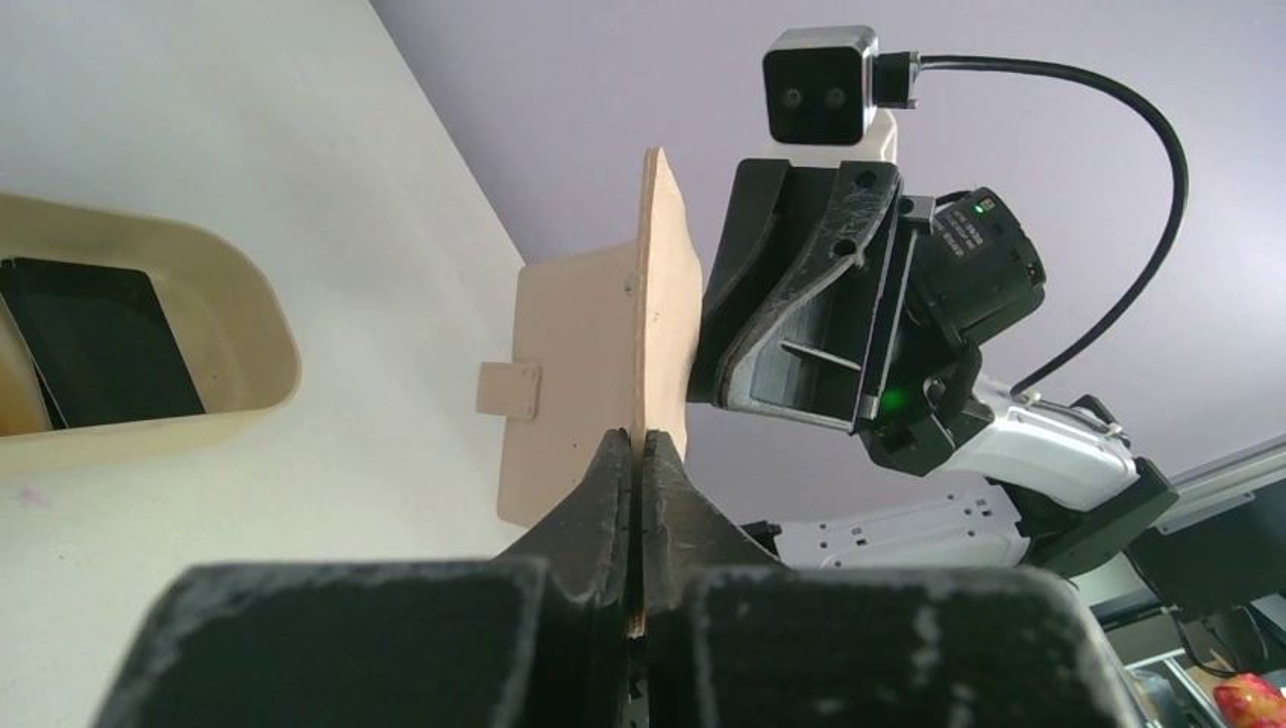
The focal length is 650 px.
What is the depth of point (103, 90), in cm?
35.5
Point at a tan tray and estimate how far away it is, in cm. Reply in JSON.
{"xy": [260, 325], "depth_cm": 33.3}
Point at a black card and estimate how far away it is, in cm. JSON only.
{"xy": [97, 342], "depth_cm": 28.0}
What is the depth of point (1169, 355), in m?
0.727
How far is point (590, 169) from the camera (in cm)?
77.8
